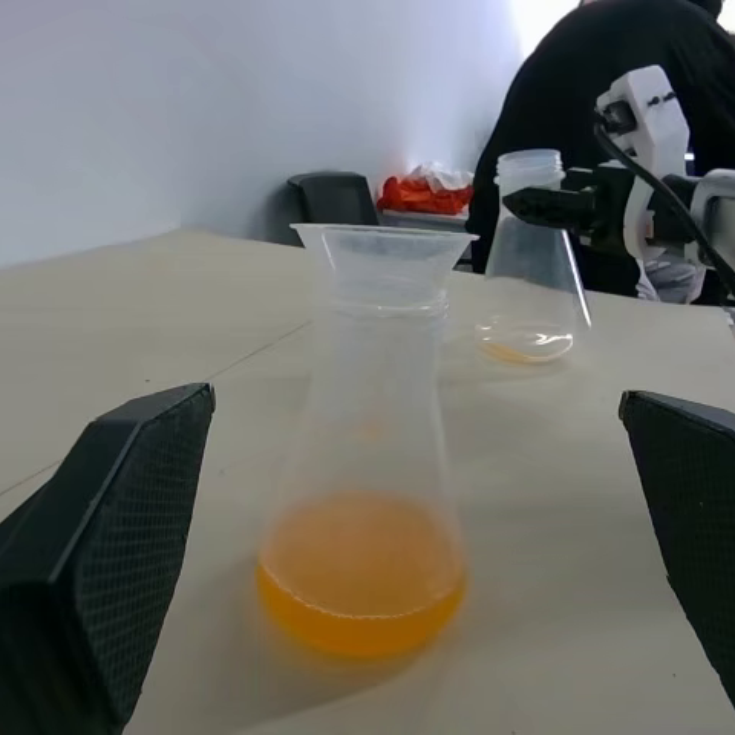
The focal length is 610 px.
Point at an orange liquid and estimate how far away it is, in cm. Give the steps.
Position in the image: (398, 590)
Endpoints: (258, 574), (464, 574)
Span in pixels = 464 - 258 = 206 px
Actual span: about 8.4 cm
Depth = focal length * actual span / span in pixels = 610 * 8.4 / 206 = 24.9 cm
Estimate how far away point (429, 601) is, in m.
0.232
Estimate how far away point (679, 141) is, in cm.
38.1
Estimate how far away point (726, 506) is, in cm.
7.2
